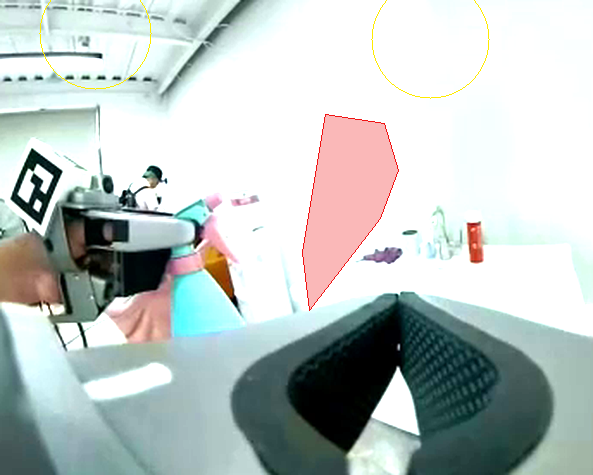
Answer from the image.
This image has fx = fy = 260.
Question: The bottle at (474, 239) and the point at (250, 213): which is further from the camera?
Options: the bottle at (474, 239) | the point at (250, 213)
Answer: the point at (250, 213)

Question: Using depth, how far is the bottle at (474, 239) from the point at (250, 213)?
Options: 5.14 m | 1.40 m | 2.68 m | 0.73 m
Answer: 1.40 m

